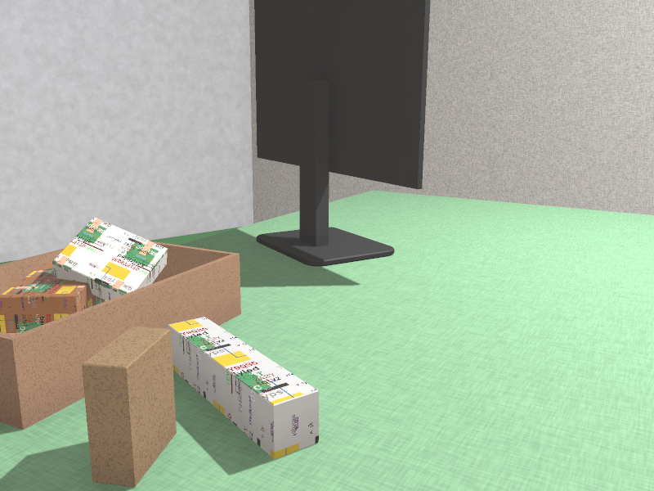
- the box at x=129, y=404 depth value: 39.8 centimeters
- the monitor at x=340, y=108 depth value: 97.3 centimeters
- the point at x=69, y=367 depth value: 51.6 centimeters
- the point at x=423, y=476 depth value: 42.7 centimeters
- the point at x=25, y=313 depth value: 57.3 centimeters
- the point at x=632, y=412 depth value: 51.6 centimeters
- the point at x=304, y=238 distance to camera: 106.7 centimeters
